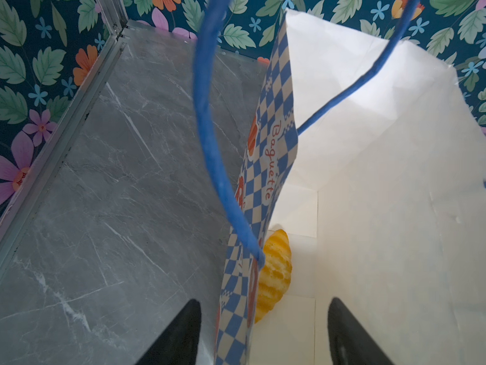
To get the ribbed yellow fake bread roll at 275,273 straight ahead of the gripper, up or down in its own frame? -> Down.
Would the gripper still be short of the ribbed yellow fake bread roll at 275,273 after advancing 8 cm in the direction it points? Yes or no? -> Yes.
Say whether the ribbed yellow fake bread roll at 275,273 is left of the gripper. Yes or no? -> No.
